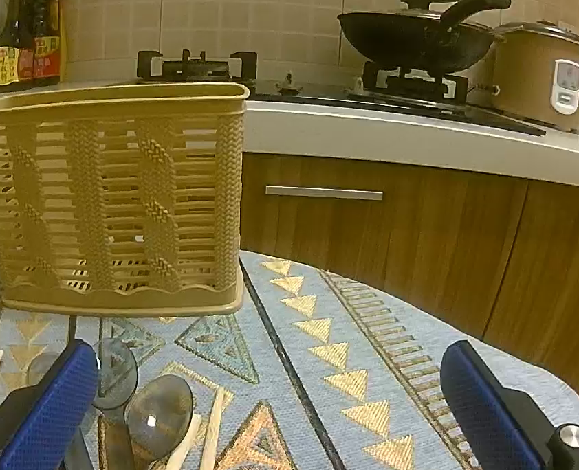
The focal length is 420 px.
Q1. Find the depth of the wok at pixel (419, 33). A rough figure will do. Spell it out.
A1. Six hundred thirty-one millimetres

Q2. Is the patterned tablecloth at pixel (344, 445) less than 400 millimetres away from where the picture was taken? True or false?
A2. True

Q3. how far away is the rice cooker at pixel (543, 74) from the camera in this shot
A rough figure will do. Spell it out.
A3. Seven hundred eighty-two millimetres

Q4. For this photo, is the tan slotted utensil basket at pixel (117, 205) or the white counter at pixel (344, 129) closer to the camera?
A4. The tan slotted utensil basket

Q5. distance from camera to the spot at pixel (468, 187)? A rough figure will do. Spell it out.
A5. Five hundred twenty-eight millimetres

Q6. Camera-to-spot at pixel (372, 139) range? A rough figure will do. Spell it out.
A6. Four hundred seventy-eight millimetres

